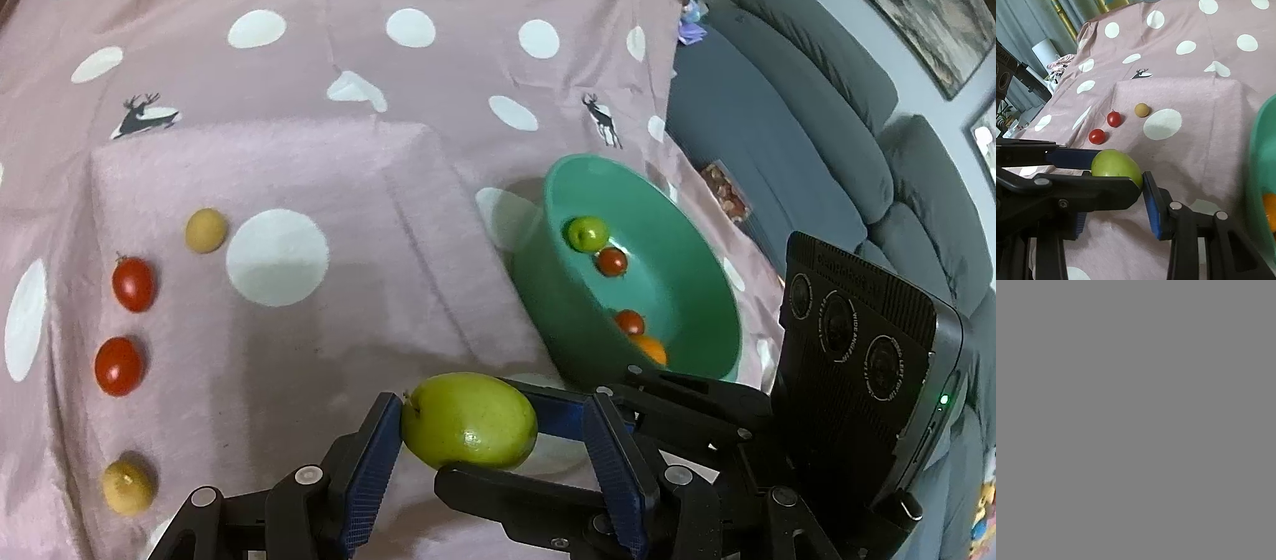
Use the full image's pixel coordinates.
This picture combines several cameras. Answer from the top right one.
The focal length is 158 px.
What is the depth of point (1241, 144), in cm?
13.9
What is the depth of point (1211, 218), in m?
0.066
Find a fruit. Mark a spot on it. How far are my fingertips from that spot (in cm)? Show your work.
Where the fingertips would meet: at (1120, 179), depth ≈ 12.9 cm
Fruit: at (1116, 167), depth ≈ 10.5 cm
Ahead = object depth - fingertip depth = 10.5 - 12.9 = -2.4 cm
Right of the fingertips ≈ -0.3 cm
Down from the fingertips ≈ -1.5 cm
Distance = √(ahead² + right² + down²) = √((-2.4)² + (-0.3)² + (-1.5)²) = 2.8 cm
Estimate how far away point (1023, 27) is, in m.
1.028
